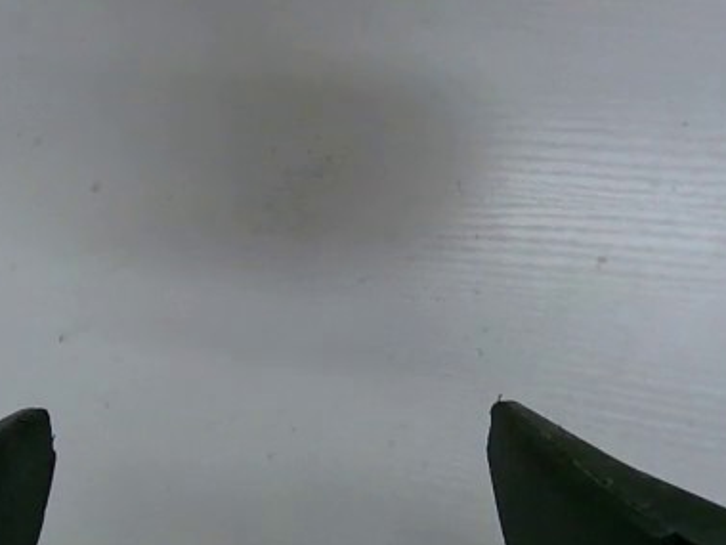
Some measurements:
Input: What's the z-distance of the surface at (704, 433) from the camera?
A: 27 cm
B: 13 cm
Output: A
Input: What's the z-distance of the surface at (438, 148) from the camera?
A: 108 cm
B: 56 cm
C: 29 cm
D: 15 cm
Output: C
Input: What's the z-distance of the surface at (157, 280) from the camera?
A: 29 cm
B: 63 cm
Output: A
Input: What's the z-distance of the surface at (379, 457) from the camera?
A: 28 cm
B: 17 cm
Output: A
